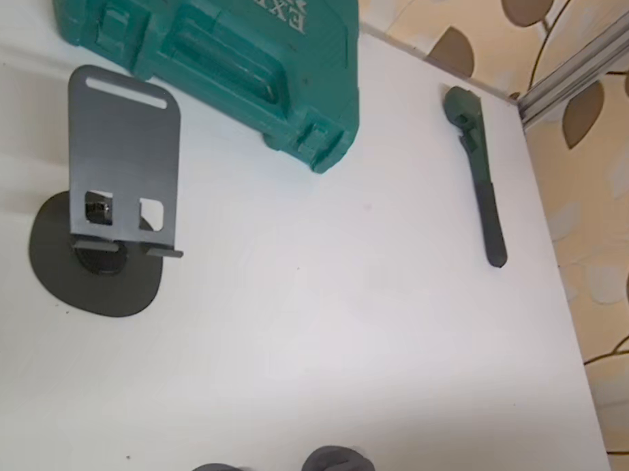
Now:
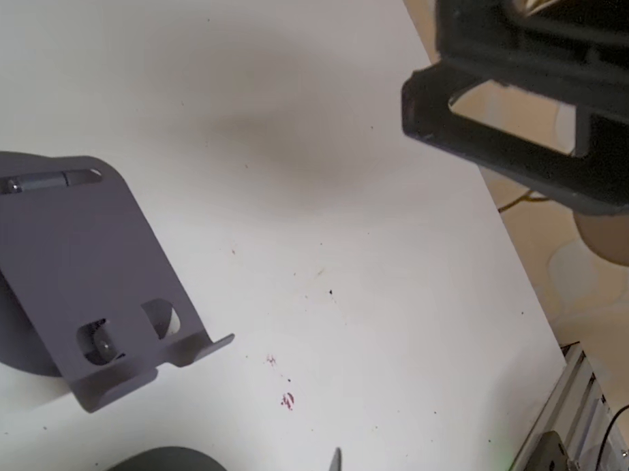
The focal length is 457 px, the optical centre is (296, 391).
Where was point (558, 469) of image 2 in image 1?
out of view
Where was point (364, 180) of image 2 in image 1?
[501, 445]
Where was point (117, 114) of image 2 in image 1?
[375, 418]
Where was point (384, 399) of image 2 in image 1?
out of view
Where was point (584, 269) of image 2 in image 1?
out of view
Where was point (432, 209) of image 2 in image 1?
[548, 465]
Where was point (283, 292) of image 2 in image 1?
out of view
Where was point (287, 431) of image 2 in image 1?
out of view
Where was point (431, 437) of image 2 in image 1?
out of view
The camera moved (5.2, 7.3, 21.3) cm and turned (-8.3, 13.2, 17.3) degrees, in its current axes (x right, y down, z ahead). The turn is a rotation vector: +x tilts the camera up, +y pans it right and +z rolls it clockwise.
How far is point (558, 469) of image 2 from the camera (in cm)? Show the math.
Match in image 1: out of view, so can't triangulate
Depth ~ 39.6 cm
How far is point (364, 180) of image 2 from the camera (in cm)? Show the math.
Match in image 1: (501, 445)
Lens distortion: small, but non-square pixels can throw off triangulation
Depth ~ 33.5 cm
